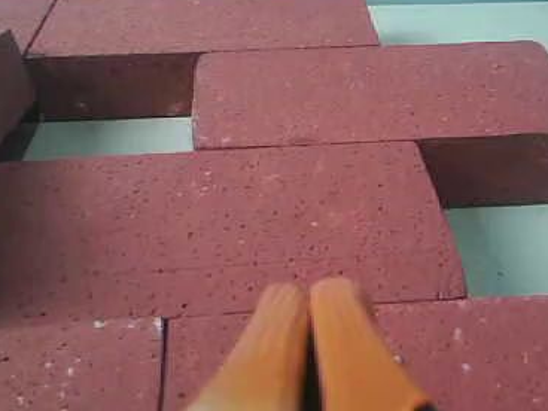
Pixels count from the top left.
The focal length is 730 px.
> Which is the closer of the two, the point at x=300, y=39 or the point at x=91, y=224? Format: JSON
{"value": "point at x=91, y=224"}
> Need depth of the point at x=166, y=323 from the camera. In centimeters, please. A rough figure will do. Format: JSON
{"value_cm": 29}
> What's the as-the-crow-flies distance from the point at x=239, y=261 to the point at x=236, y=55, in centimeters? A rough figure will do. Format: JSON
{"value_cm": 20}
> Find the distance between the point at x=350, y=107 and the point at x=32, y=368. In centimeters, please. A rough figure will do. Format: JSON
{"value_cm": 23}
> how far away is the point at x=239, y=261 from the camera in this shot
In centimeters, please. A rough figure will do. Format: JSON
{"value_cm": 33}
> The point at x=300, y=39 from the point at x=91, y=224, distance, in centimeters? A rough figure will do. Format: JSON
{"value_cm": 22}
> distance camera the point at x=236, y=55
In centimeters, please. A rough figure will do. Format: JSON
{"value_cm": 48}
> As seen in the photo, which lies farther from the camera: the point at x=350, y=107 or the point at x=32, y=368? Format: JSON
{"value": "point at x=350, y=107"}
